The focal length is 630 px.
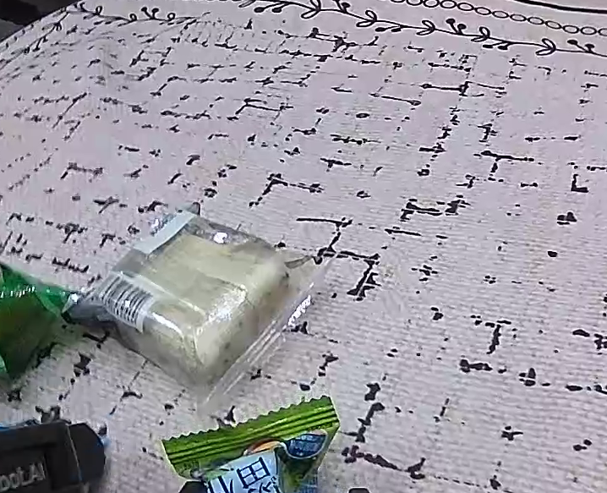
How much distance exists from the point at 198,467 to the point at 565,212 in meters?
0.171

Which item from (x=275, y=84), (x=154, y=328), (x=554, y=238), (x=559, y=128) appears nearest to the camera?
(x=154, y=328)

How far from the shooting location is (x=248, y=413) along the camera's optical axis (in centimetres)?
18.9

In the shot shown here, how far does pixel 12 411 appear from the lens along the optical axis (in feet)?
0.674

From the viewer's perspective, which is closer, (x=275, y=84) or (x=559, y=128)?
(x=559, y=128)

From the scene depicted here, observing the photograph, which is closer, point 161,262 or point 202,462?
point 202,462

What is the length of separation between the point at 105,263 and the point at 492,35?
0.262 meters

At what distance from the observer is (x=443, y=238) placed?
0.768 feet

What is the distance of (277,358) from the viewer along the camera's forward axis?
0.204m

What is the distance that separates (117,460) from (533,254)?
0.159 metres

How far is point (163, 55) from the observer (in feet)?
1.291

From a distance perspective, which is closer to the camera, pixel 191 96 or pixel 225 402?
pixel 225 402

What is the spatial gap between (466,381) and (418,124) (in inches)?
6.04

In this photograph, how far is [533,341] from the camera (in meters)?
0.188

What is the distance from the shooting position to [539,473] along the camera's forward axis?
6.00 inches

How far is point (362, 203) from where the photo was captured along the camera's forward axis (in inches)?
10.27

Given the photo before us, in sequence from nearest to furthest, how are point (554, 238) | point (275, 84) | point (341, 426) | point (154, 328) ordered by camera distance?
point (341, 426) < point (154, 328) < point (554, 238) < point (275, 84)

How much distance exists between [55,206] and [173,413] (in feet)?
0.465

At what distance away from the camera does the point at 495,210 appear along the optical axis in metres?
0.241

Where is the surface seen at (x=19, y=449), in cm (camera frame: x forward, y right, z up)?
(10.5, -5.3, -3.7)

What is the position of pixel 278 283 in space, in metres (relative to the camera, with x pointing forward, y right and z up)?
(0.212, -0.008, -0.012)

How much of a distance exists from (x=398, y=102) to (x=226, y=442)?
0.222 meters

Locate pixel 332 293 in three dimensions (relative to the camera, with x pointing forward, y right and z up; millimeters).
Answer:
(222, 10, -16)
